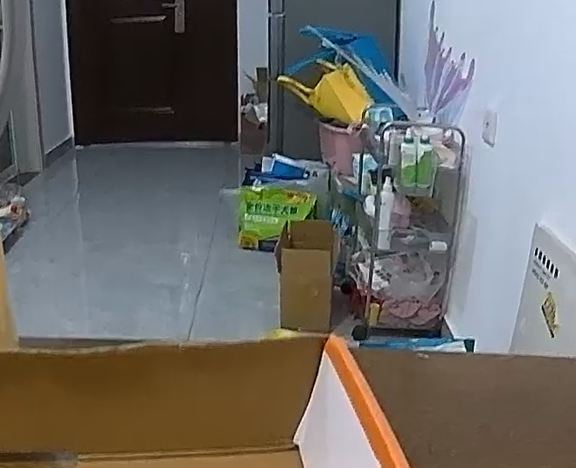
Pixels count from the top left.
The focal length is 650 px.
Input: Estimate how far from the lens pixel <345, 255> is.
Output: 2.19 m
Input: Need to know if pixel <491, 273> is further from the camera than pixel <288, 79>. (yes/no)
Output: no
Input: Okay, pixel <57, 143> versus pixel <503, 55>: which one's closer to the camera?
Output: pixel <503, 55>
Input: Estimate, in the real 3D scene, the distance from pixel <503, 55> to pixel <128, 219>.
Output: 2.14 m
